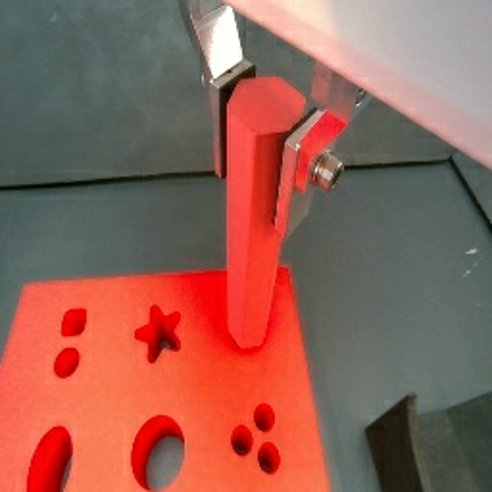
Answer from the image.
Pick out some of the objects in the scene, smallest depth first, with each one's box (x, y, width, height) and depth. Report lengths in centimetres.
1. red board with holes: [0, 267, 329, 225], 22.5 cm
2. dark gray block: [367, 394, 125, 98], 25.6 cm

